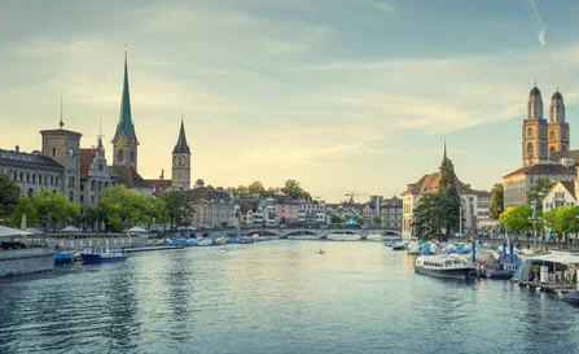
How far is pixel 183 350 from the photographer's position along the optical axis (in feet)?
127

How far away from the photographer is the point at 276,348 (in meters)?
39.5

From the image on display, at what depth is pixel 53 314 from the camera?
49254 mm

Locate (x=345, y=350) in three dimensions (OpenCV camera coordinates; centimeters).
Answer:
(301, 935, 3863)

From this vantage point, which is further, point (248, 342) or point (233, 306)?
point (233, 306)

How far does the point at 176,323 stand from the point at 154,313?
4851 mm

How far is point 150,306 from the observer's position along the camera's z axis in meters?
54.7

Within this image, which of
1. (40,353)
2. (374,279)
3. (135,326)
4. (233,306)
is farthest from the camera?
(374,279)

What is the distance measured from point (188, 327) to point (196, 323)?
158cm

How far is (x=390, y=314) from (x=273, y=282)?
1001 inches

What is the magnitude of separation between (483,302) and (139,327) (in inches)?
1095

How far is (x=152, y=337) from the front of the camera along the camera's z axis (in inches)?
1663

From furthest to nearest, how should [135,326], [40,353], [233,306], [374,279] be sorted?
[374,279] → [233,306] → [135,326] → [40,353]

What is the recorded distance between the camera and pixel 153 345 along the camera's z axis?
40.1 meters

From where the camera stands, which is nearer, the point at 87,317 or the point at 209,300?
the point at 87,317

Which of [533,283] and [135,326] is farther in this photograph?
[533,283]

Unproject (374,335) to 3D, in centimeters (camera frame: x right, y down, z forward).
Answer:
(516, 953, 4315)

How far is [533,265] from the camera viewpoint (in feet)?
230

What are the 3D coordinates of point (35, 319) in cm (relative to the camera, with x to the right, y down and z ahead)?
(-1640, 921, 4711)

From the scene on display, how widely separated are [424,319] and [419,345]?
904 cm

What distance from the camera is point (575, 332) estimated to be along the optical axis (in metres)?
43.3

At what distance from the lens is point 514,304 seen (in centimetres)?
5623

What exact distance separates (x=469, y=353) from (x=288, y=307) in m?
19.2
